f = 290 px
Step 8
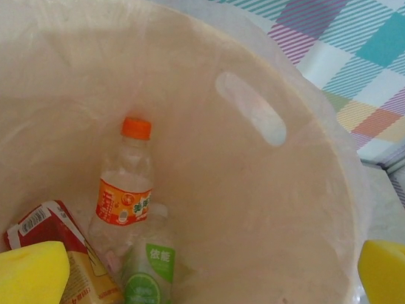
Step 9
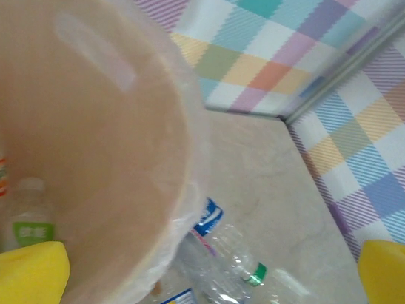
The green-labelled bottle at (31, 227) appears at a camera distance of 0.331 metres.
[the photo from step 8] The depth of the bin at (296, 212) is 0.231 metres.
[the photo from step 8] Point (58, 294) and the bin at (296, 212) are 0.186 metres apart.
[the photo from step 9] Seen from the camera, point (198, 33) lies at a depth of 0.538 metres.
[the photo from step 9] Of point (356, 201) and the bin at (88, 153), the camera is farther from point (356, 201).
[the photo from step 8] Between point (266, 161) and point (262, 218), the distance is 0.054 metres.
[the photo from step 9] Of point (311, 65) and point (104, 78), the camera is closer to point (104, 78).
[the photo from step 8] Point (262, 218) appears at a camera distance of 0.272 metres.
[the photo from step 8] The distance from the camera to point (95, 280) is 0.302 metres.
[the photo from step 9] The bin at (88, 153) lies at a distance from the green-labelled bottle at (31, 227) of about 0.118 metres.
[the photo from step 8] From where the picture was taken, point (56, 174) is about 0.337 metres away.
